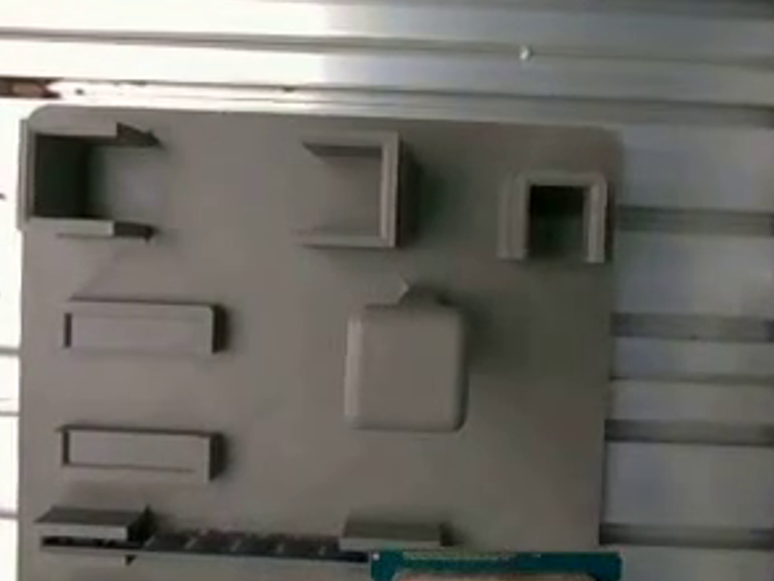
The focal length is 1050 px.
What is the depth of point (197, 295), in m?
0.387
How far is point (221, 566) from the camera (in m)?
0.392
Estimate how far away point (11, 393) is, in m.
0.399
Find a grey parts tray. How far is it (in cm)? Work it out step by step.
Location: (316, 338)
Opposite edges: (22, 380), (605, 393)
Apparent size = sqrt((605 - 22)^2 + (393 - 380)^2) = 583 px
True size: about 21.6 cm
Depth = focal length * true size / apparent size = 1050 * 21.6 / 583 = 38.9 cm
